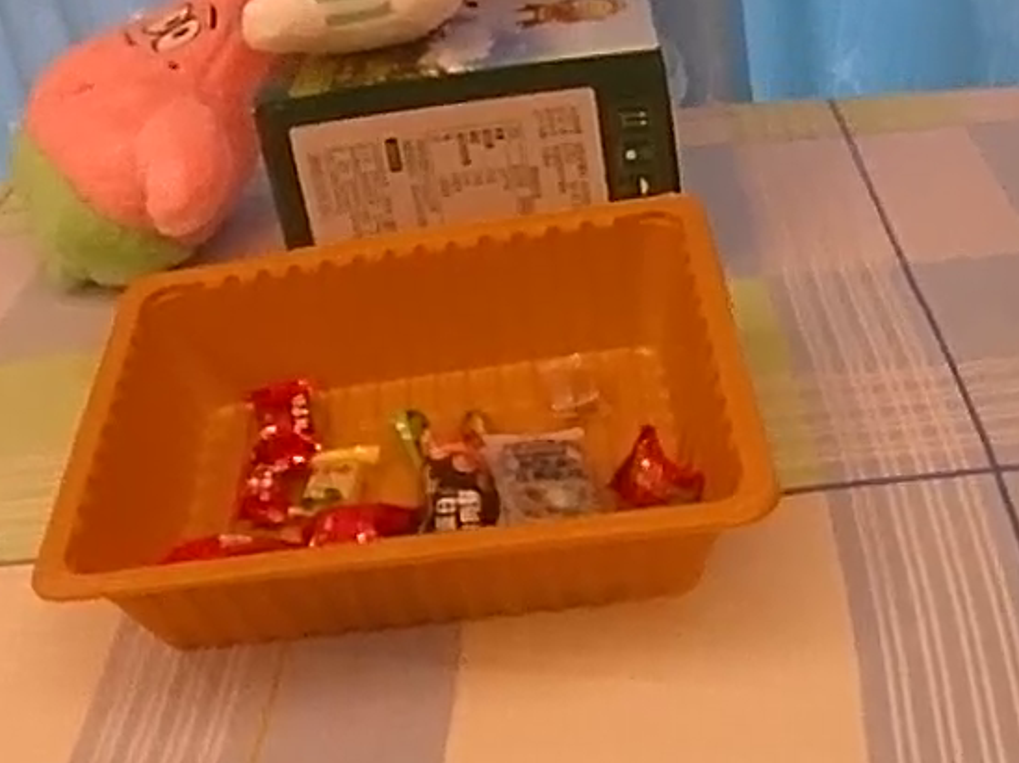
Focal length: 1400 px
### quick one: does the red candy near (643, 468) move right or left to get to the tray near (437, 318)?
left

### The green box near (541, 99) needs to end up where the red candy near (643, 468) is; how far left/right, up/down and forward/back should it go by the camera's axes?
right: 3.8 centimetres, then down: 17.9 centimetres, then back: 9.9 centimetres

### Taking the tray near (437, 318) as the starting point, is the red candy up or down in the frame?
down

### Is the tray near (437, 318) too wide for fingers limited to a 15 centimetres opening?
yes

